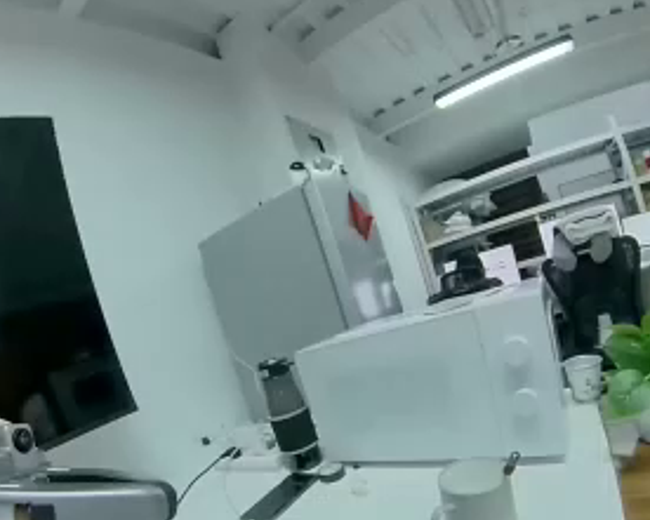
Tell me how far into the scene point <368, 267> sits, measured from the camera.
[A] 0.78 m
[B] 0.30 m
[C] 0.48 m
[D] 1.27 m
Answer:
[D] 1.27 m
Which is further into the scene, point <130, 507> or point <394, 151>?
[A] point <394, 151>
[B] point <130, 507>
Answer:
[A] point <394, 151>
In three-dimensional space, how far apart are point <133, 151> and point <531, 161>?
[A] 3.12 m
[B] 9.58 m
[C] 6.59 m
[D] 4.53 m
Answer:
[A] 3.12 m
